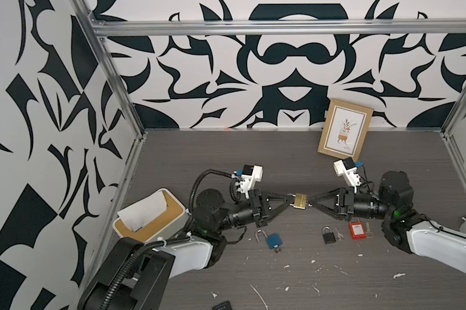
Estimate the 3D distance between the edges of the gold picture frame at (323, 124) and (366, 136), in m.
0.15
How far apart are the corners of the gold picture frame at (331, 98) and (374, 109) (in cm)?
14.8
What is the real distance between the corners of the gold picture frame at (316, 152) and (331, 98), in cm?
19.4
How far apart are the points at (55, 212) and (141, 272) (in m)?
0.52
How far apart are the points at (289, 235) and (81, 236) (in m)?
0.60
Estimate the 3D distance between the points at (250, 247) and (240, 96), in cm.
53.5
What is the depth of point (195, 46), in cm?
102.2
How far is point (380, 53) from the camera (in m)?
1.05
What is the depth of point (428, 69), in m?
1.09
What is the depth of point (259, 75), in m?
1.11
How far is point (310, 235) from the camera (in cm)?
96.2
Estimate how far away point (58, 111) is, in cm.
83.8
